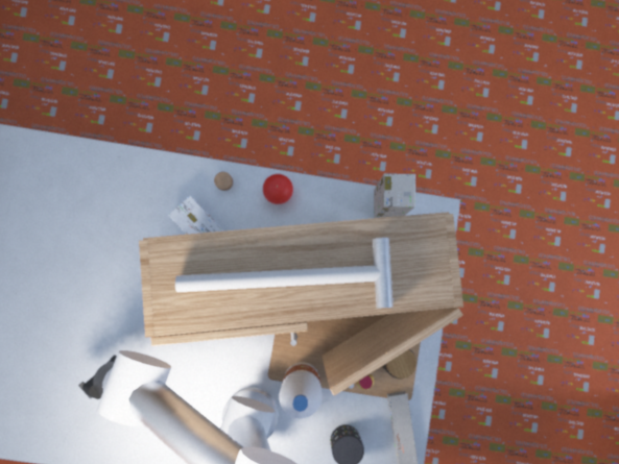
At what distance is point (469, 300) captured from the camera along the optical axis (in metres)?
2.127

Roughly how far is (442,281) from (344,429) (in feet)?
1.921

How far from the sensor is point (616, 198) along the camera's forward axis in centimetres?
217.0

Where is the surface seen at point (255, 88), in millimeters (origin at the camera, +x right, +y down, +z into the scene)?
(-198, -530, 2209)

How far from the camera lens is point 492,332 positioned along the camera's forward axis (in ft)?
6.938

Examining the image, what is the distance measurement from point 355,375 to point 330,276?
0.165 m

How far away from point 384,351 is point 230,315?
0.257 m

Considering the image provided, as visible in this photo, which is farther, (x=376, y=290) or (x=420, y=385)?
(x=420, y=385)

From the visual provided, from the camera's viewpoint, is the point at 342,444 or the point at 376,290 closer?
the point at 376,290

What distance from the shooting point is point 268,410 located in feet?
4.181

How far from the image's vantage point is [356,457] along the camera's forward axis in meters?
1.308

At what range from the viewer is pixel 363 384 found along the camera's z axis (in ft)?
4.390

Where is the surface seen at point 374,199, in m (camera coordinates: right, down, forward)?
(0.163, -0.080, 1.472)

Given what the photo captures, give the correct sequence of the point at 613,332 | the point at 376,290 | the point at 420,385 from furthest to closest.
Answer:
the point at 613,332
the point at 420,385
the point at 376,290

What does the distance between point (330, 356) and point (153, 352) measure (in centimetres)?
43.7

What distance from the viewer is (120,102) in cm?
220.0

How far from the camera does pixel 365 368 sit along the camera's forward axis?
3.058ft
